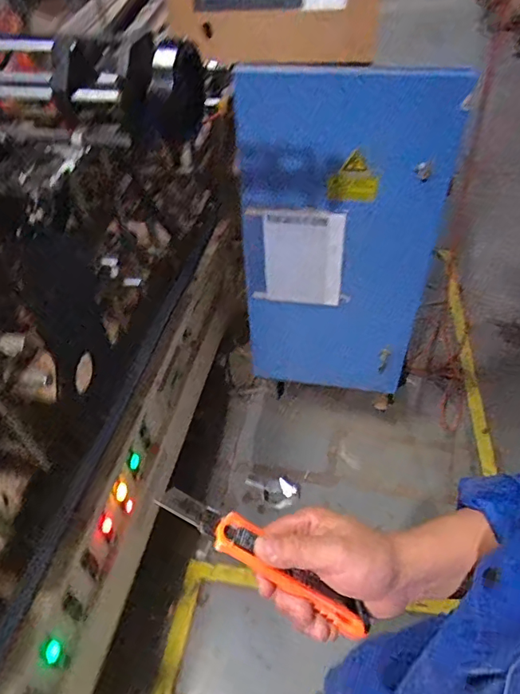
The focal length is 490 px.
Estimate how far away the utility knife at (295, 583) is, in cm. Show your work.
Opposite edges: (167, 491), (369, 630)
Physical span across the line of sight ≈ 19.1 cm
Span in pixels = √((369 - 167)² + (630 - 491)²) = 245 px
Distance from the camera = focal length × physical span / span in pixels = 490 × 19.1 / 245 = 38.2 cm
